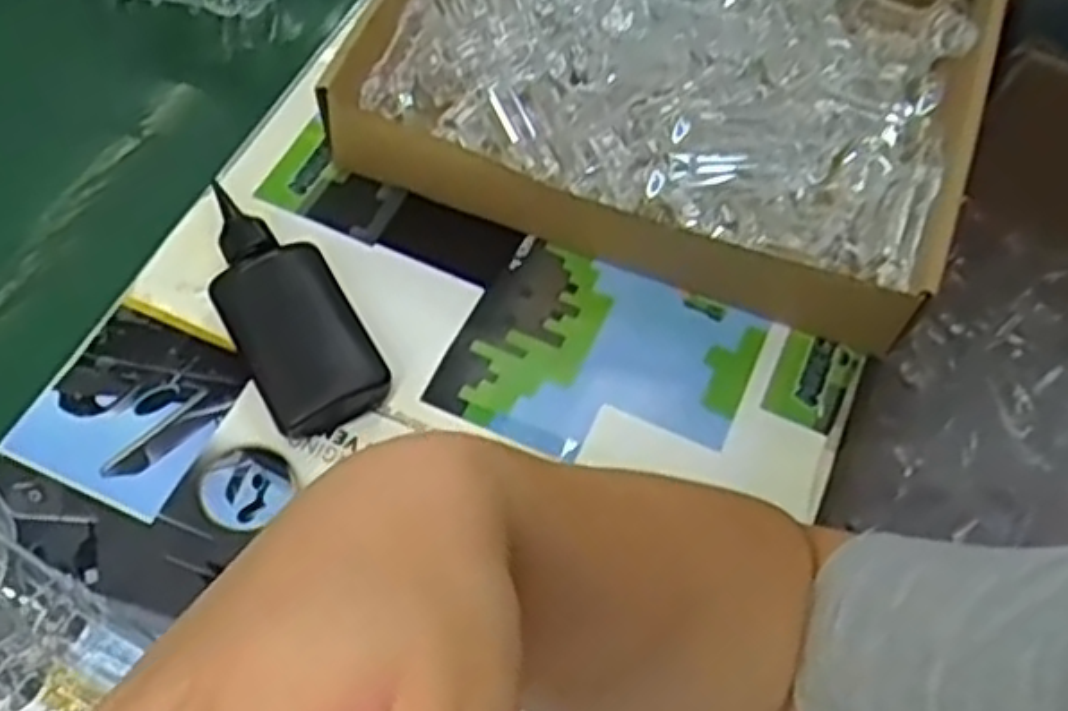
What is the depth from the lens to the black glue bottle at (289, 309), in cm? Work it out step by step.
Edge pixels: (214, 180), (348, 422)
True span across the view ≈ 13.2 cm
Apparent span = √((348 − 214)² + (422 − 180)²) = 277 px
Focal length ≈ 1050 px
Depth = focal length × true span / apparent span = 1050 × 13.2 / 277 = 50.0 cm
